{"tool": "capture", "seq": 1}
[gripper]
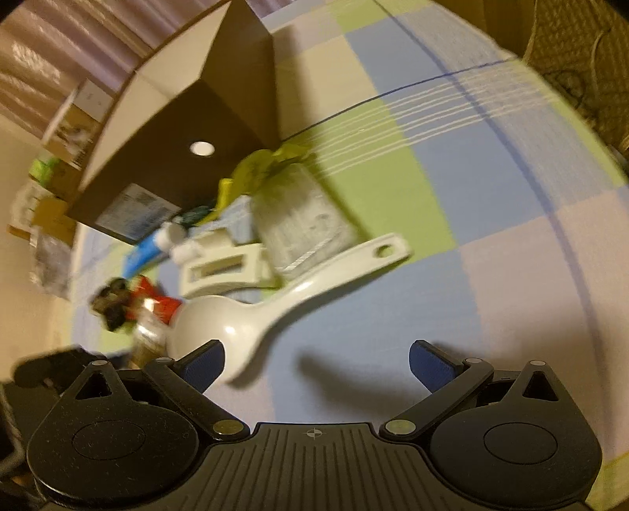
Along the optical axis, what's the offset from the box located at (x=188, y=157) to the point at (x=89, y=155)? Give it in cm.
About 5.3 centimetres.
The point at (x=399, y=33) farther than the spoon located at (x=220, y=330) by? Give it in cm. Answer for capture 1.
5.1 centimetres more distance.
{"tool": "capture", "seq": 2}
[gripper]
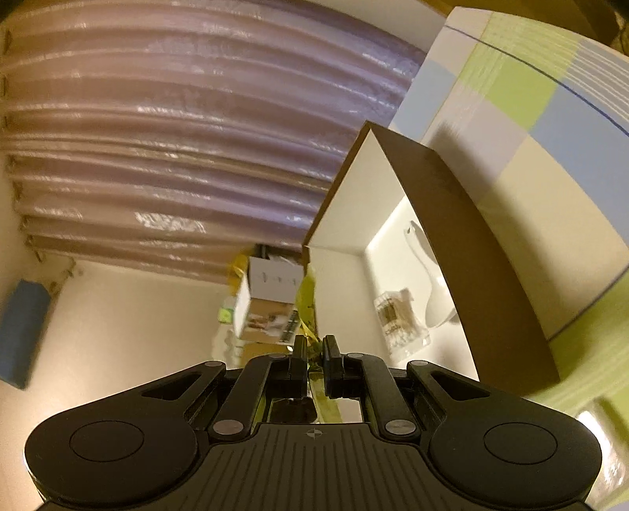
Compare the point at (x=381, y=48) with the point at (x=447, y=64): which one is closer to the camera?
Closer: the point at (x=447, y=64)
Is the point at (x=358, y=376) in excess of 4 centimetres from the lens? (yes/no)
yes
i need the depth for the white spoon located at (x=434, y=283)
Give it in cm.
32.1 centimetres.
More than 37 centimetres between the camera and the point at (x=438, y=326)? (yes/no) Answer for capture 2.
no
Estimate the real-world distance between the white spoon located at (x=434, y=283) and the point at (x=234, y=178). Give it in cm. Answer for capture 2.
Straight line: 131.7 centimetres.
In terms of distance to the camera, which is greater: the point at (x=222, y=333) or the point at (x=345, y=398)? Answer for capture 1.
the point at (x=222, y=333)
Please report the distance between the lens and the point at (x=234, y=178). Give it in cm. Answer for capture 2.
141.4 centimetres or so.
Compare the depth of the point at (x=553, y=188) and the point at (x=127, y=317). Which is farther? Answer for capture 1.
The point at (x=127, y=317) is more distant.
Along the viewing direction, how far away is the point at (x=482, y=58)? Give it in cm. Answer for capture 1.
21.4 centimetres.
